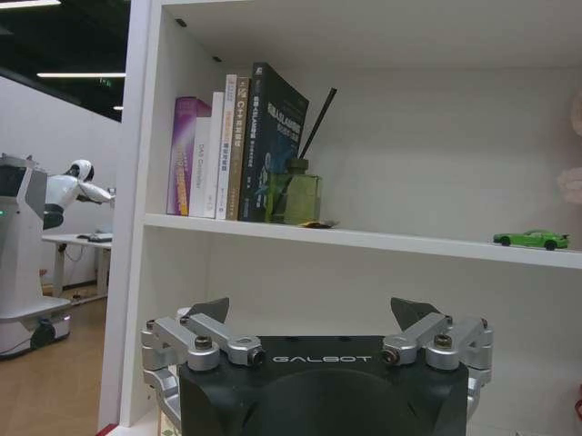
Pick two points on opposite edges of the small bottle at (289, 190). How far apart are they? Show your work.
Real size ≈ 9.1 cm
Endpoints: (268, 189), (320, 193)
Size in pixels = sqrt((320 - 268)^2 + (193 - 189)^2) = 52 px
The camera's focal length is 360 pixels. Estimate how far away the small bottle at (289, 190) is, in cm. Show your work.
Distance = focal length * real size / size in pixels = 360 * 9.1 / 52 = 63.0 cm
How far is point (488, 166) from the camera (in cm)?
65.6
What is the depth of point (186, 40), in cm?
63.0
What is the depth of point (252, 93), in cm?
57.1
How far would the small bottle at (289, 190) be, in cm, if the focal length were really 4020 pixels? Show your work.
Distance = focal length * real size / size in pixels = 4020 * 9.1 / 52 = 703.5 cm
